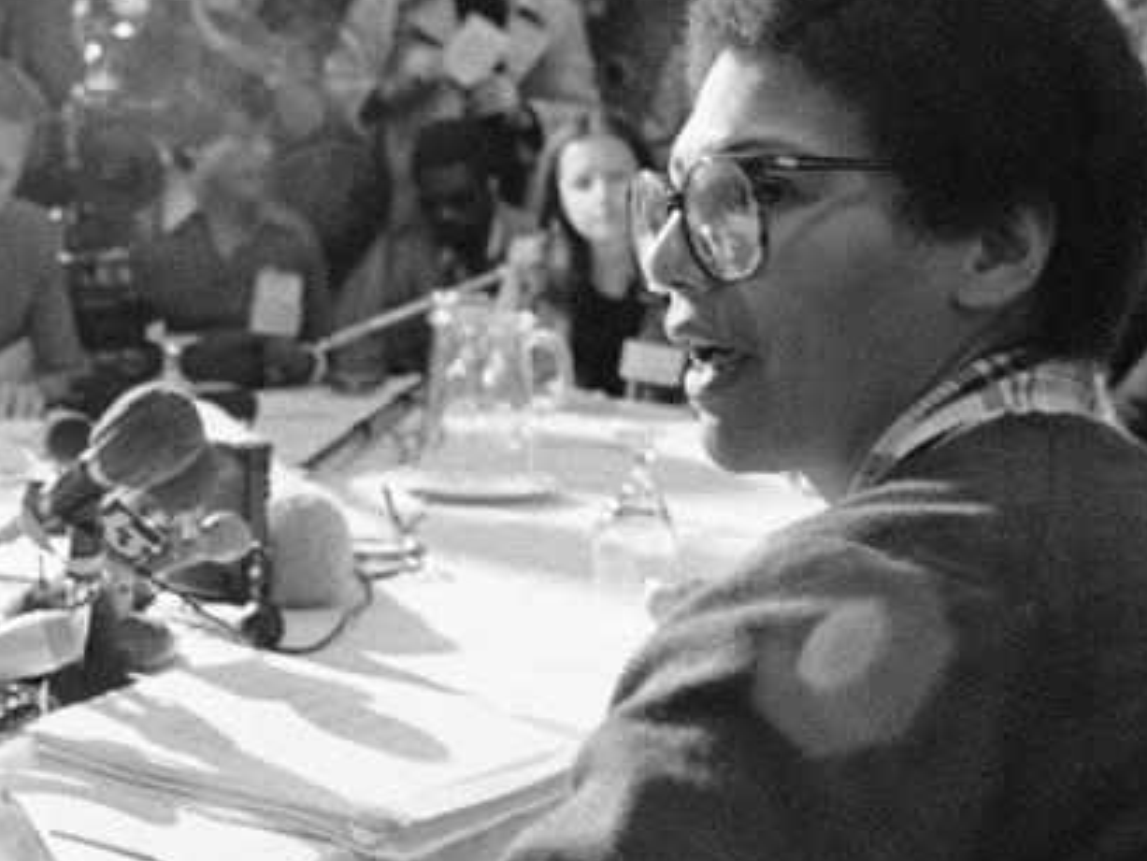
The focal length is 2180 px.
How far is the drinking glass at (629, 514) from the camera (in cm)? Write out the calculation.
Edges: (653, 435), (621, 591)
Real span ≈ 17.1 cm
Span in the image = √((653 - 621)² + (591 - 435)²) = 159 px
Distance from the camera = focal length · real span / span in the image = 2180 · 17.1 / 159 = 234.5 cm
